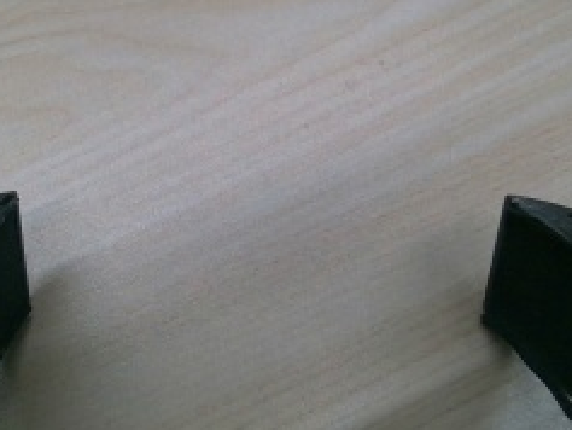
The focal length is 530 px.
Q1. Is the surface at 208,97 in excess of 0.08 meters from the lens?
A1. yep

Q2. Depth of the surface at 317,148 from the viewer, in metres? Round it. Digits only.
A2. 0.12

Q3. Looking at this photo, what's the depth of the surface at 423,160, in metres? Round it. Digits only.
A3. 0.12

